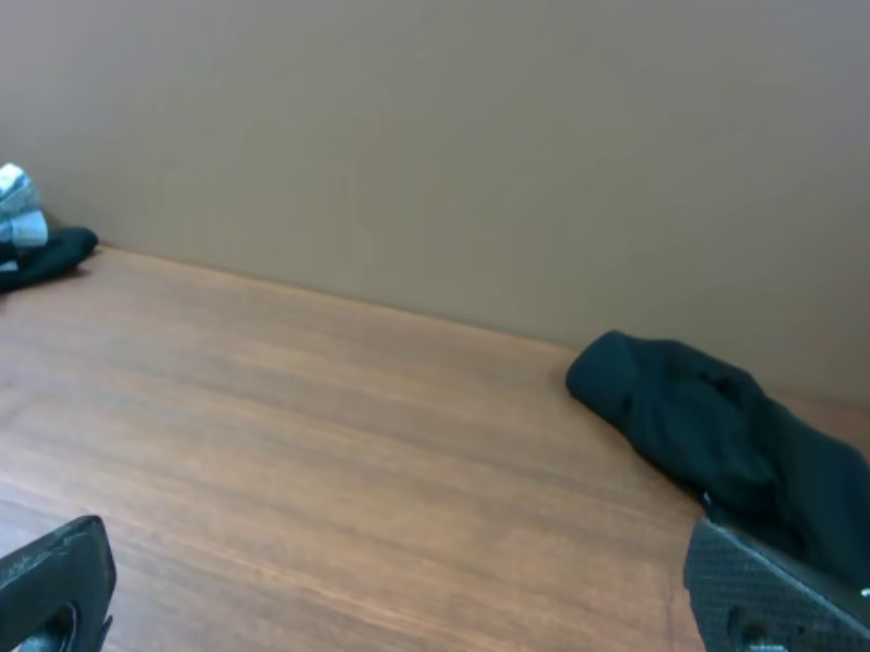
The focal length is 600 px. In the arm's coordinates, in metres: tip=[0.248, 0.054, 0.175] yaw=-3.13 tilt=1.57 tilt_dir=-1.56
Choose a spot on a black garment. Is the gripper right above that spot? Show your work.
Black garment: at (780, 479)
Spot straight below the gripper: below the image
Gap right in the image ≈ 0.247 m
Gap up in the image ≈ 0.226 m
Image right, in the arm's axes = (cos(yaw), sin(yaw)) = (cos(-3.13), sin(-3.13)) = (-1.000, -0.012)
Image up, in the arm's axes = (-sin(yaw), cos(yaw)) = (0.012, -1.000)
Move = gap right * image right + gap up * image up = 0.247 * (-1.000, -0.012) + 0.226 * (0.012, -1.000) = (-0.244, -0.229) m
Target = tip + move = (0.248, 0.054) + (-0.244, -0.229) = (0.004, -0.175) m
Distance to move = sqrt((-0.244)^2 + (-0.229)^2) = 0.335 m
Lined up (within 0.02 m)? 0.335 >= 0.02, so no
